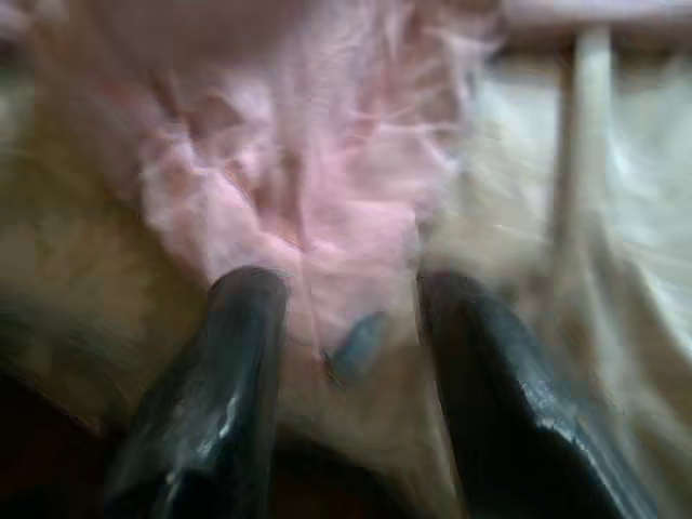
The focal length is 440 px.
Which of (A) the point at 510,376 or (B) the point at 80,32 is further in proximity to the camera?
(B) the point at 80,32

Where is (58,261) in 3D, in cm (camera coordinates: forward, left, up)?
(25.5, 16.8, -0.3)

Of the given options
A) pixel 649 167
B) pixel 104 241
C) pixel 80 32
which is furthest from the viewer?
pixel 649 167

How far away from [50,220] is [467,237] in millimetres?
244

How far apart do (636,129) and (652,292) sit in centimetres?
13.8

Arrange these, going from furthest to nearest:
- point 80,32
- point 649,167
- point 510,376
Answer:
point 649,167 → point 80,32 → point 510,376

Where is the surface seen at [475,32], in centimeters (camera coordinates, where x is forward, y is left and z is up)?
(27.4, -8.5, 14.2)

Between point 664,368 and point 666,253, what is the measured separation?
6.9 centimetres

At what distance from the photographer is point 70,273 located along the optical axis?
251 mm

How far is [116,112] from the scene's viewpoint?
21.5 centimetres

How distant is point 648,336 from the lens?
226mm

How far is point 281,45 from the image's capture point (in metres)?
0.249

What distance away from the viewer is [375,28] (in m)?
0.273

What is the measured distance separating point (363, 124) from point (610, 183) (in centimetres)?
16.6

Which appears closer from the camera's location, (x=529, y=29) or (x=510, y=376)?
(x=510, y=376)

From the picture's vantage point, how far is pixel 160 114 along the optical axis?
218mm

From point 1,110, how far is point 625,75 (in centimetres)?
42.8

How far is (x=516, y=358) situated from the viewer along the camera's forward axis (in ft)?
0.204

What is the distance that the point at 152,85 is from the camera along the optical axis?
214 millimetres

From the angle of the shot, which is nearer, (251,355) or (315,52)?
(251,355)

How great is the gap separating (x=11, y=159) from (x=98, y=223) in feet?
0.217

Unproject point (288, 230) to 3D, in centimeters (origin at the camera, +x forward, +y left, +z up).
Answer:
(22.1, 2.8, 1.2)

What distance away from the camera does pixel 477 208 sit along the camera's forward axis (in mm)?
249
